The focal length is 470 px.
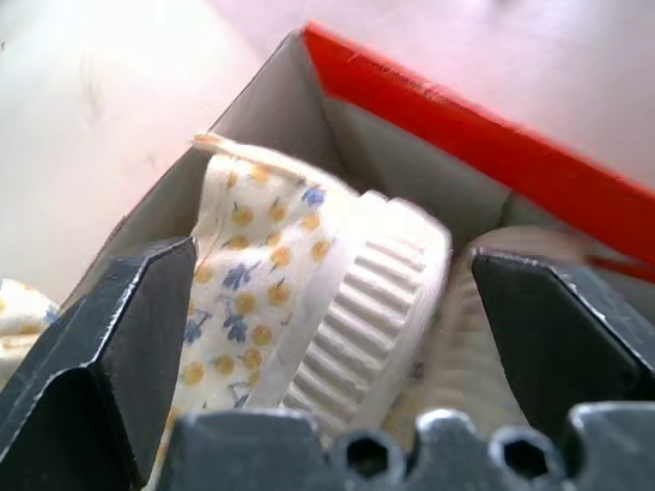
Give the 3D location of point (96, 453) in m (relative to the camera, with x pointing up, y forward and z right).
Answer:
(-0.027, 0.060, -0.030)

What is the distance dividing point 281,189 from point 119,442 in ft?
0.270

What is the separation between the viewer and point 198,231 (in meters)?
0.136

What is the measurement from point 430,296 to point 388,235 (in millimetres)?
19

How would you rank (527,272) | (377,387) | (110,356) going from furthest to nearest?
1. (377,387)
2. (527,272)
3. (110,356)

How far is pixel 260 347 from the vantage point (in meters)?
0.121

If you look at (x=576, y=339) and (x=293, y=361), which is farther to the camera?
(x=293, y=361)

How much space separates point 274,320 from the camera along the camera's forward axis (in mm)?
121

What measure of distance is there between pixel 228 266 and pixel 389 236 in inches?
1.73

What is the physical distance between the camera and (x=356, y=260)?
12.0cm

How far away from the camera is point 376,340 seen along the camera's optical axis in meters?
0.113

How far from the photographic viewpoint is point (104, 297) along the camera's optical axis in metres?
0.066

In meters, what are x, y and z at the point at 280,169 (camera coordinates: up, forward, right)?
(0.021, 0.132, -0.013)

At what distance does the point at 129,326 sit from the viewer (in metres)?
0.064

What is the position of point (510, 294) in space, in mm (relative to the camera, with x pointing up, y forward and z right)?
(-9, 88, 33)

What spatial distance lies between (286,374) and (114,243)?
0.065m

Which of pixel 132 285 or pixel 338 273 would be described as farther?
pixel 338 273

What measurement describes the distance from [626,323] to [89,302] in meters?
0.074

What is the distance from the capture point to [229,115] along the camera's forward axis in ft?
0.502

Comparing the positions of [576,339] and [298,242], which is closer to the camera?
[576,339]

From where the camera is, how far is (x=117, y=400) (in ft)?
0.193

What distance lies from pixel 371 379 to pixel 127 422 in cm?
6.4

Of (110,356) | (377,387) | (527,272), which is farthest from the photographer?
(377,387)
